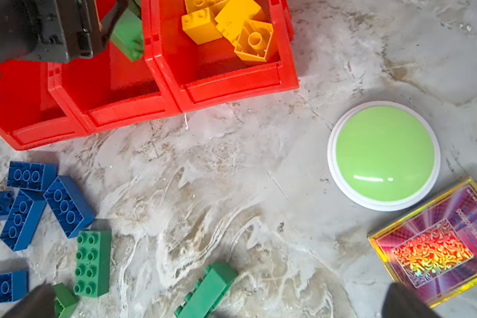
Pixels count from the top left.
Q: If the fingertips moved straight toward the iridescent card near x=448, y=243 and could travel 11 centimeters, would they fall short of it? Write 1 for yes and 0 for no.
A: 1
Q: What lateral direction should the gripper take to approach the blurred green lego near x=130, y=28?
A: left
Q: With the blurred green lego near x=130, y=28 as the destination, does the iridescent card near x=448, y=243 travel closer to the camera or farther from the camera?
A: farther
Q: Up or down in the image: which way must the blurred green lego near x=130, y=28 move to reach the iridescent card near x=448, y=243?
A: down
